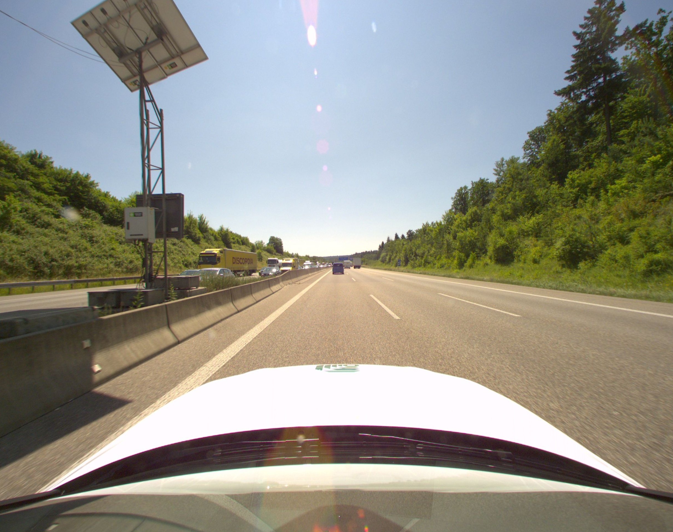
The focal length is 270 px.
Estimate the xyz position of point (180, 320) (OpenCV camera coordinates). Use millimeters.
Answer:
(-3347, 1153, 5708)

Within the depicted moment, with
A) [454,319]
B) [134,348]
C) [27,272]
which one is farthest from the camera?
[27,272]

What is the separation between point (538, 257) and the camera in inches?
922

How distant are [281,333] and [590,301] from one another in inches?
449

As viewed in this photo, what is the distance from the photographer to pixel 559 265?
2016 cm

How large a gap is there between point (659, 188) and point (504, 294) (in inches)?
748

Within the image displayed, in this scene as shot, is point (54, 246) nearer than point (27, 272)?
No

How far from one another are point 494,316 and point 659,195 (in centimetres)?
2459

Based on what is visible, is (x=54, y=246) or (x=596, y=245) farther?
(x=54, y=246)

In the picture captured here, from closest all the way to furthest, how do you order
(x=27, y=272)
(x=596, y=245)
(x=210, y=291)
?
(x=210, y=291)
(x=596, y=245)
(x=27, y=272)

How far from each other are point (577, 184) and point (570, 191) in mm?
1354

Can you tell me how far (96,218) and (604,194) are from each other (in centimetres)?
5784

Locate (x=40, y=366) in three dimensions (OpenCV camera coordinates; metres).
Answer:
(-3.30, 1.10, 2.96)

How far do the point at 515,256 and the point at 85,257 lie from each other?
143ft

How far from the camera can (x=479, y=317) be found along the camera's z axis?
7412 millimetres

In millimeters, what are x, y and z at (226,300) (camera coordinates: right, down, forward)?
(-3430, 1075, 8339)

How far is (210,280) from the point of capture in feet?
27.7

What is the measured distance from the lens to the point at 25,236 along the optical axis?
24214 mm

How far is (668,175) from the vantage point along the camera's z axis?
1946 cm

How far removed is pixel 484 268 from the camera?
30.0 metres

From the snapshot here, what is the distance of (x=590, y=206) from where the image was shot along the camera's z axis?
2468 cm

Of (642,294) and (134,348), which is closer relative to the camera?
(134,348)

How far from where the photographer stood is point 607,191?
26291 mm
